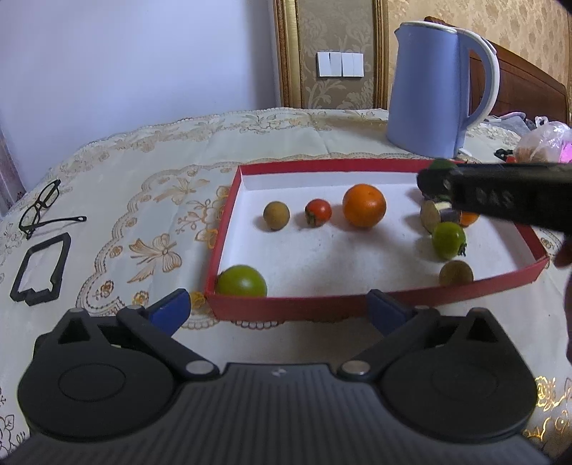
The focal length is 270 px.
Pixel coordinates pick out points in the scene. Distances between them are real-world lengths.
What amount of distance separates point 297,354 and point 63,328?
142 millimetres

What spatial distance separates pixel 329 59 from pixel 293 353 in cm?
88.6

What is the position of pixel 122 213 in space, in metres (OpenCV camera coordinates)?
(-0.206, -0.017, 0.312)

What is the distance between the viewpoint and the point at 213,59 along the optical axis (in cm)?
77.0

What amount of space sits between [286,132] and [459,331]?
0.474 meters

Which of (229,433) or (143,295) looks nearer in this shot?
(229,433)

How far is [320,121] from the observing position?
1.751ft

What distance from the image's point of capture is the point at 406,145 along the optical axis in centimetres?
40.3

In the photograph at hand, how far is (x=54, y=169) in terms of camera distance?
51.5 centimetres

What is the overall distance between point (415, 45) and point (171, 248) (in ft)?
1.460

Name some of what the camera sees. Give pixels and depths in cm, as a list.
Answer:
- brown stub (431, 215): 23.4 cm
- brown fruit (276, 215): 25.2 cm
- green tomato (448, 239): 20.1 cm
- green fruit (241, 282): 17.8 cm
- blue kettle (434, 89): 32.3 cm
- red-rimmed white tray (222, 229): 22.6 cm

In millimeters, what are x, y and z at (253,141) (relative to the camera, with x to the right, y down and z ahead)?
(-43, -149, 454)

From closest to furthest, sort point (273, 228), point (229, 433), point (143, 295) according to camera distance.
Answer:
point (229, 433)
point (143, 295)
point (273, 228)

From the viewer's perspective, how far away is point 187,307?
12.8 cm

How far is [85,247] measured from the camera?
263mm

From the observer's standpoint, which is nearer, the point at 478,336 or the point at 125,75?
the point at 478,336

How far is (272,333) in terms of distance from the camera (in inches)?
7.02

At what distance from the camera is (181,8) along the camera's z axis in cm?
62.7
